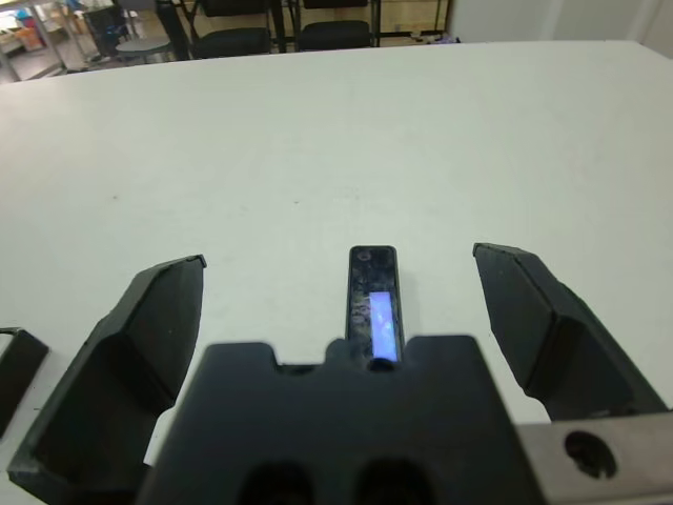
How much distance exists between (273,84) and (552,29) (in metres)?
2.539

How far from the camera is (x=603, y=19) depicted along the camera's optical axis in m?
1.903

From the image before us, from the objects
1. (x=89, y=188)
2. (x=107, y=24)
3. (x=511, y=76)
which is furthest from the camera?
(x=107, y=24)

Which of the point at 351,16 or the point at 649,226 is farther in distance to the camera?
the point at 351,16

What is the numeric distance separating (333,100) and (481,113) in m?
0.167

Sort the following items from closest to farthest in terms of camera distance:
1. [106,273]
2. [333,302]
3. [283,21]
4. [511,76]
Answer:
[333,302] → [106,273] → [511,76] → [283,21]

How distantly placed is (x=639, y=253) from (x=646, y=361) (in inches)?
3.21

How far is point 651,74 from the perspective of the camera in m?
0.398

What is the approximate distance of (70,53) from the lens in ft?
9.909

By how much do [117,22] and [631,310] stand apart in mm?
4291

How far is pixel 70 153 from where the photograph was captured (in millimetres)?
316

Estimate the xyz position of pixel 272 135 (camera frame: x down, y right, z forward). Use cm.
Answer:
(-13.7, -7.6, 31.8)

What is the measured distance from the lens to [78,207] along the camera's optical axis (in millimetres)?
250

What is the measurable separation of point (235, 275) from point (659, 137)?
40.1cm

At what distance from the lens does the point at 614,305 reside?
168 mm

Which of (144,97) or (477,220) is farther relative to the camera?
(144,97)

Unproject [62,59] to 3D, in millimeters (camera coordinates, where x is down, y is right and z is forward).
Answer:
(-2030, -2750, 2880)

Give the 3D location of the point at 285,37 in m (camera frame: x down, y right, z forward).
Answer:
(-1.596, -0.428, 2.130)

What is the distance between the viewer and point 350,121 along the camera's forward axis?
33.2 centimetres

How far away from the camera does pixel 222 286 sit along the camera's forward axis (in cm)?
18.8

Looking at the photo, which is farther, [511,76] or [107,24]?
[107,24]

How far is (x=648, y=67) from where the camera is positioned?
0.414 m

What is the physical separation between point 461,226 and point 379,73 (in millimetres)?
323
